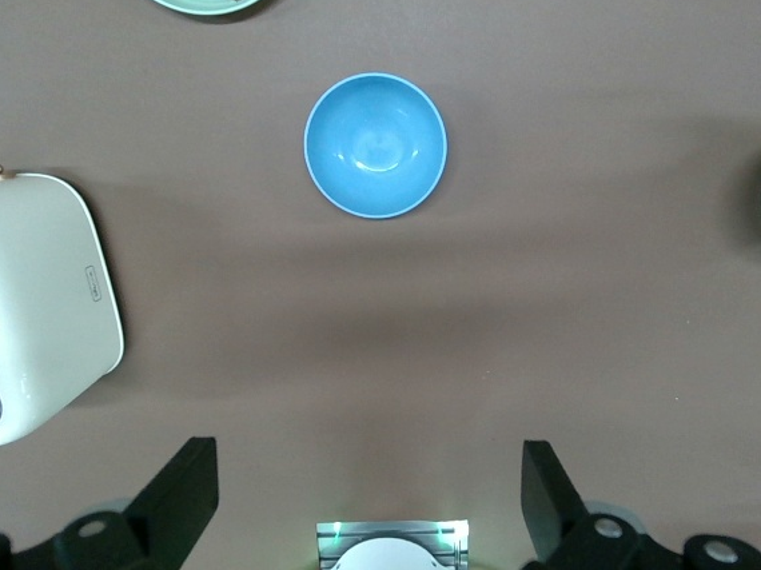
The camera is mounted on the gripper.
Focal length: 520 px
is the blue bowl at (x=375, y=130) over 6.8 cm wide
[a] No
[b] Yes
[b]
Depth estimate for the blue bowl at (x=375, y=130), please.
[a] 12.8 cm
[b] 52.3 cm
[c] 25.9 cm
[b]
